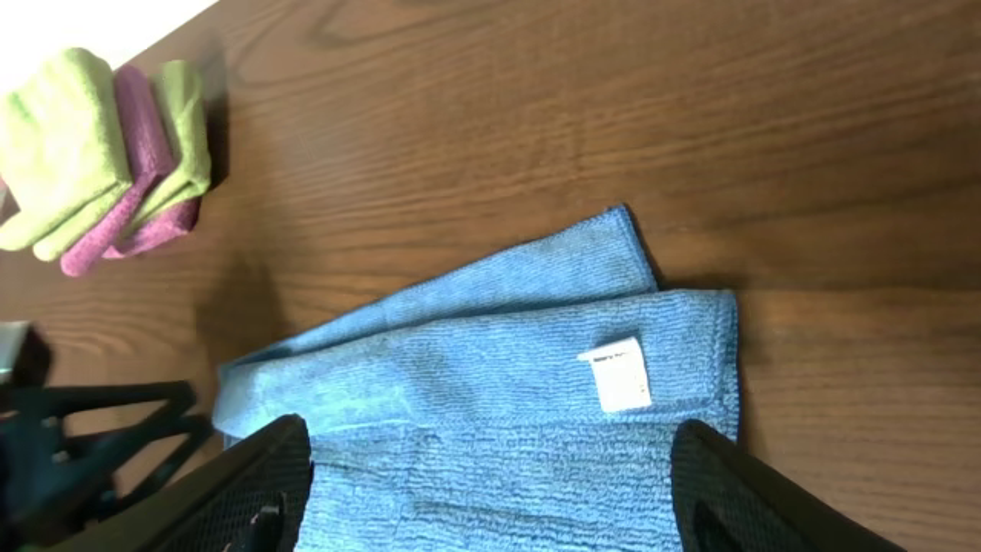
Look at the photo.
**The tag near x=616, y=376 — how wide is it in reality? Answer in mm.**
21

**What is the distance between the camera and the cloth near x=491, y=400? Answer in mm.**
230

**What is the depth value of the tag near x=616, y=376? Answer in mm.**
198

